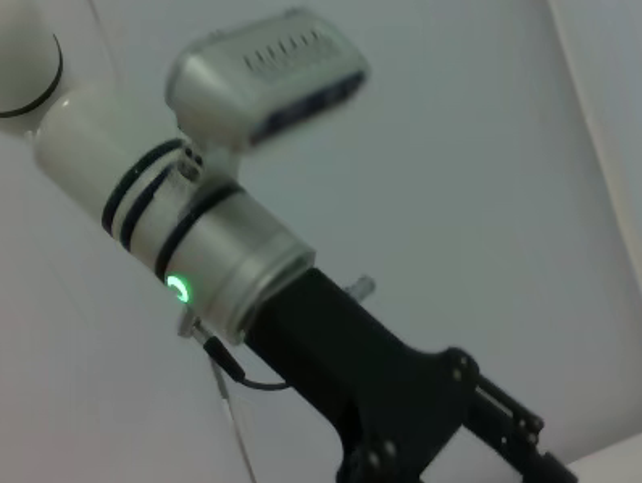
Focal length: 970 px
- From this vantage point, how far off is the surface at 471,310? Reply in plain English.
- Measured from the camera, the surface at 471,310 is 0.871 m away.
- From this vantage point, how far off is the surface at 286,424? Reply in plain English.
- Measured from the camera, the surface at 286,424 is 0.838 m away.
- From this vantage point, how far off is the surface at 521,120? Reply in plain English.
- Measured from the camera, the surface at 521,120 is 0.871 m away.
